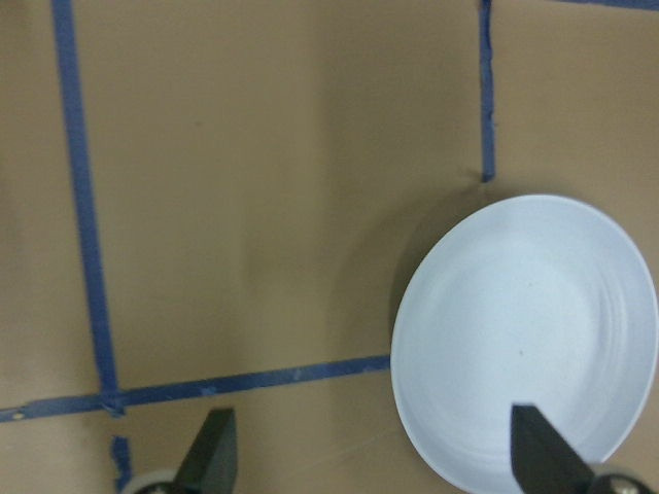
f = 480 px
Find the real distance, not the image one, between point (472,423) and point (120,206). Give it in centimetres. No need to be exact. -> 26
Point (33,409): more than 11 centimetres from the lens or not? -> yes
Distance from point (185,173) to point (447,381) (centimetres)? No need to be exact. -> 21
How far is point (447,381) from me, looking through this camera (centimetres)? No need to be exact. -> 31
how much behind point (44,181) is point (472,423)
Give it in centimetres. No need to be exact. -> 7
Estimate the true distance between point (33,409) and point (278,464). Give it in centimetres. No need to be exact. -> 14
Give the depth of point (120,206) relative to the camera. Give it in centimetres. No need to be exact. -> 26
